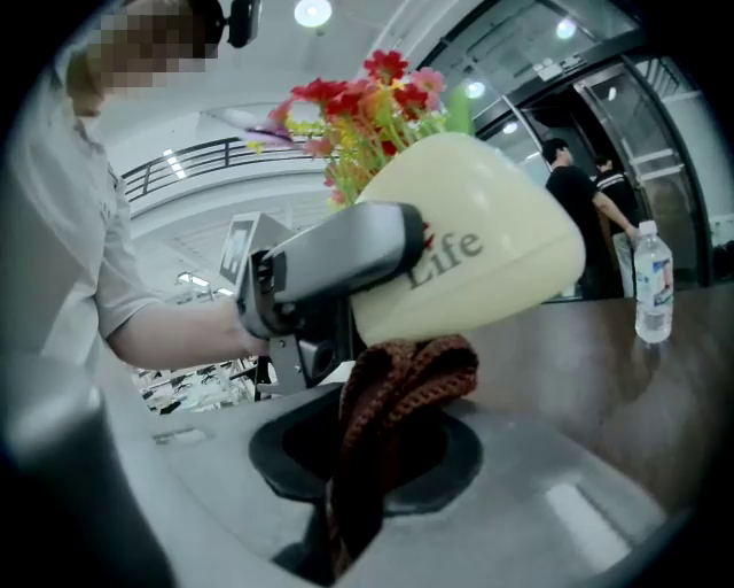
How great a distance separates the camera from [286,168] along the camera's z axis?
1.806 metres

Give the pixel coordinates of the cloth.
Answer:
(396, 396)

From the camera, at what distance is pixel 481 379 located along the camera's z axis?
0.273 m

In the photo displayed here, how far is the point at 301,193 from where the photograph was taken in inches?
76.98

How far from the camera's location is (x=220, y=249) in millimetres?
2822

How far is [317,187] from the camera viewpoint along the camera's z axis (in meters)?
2.019
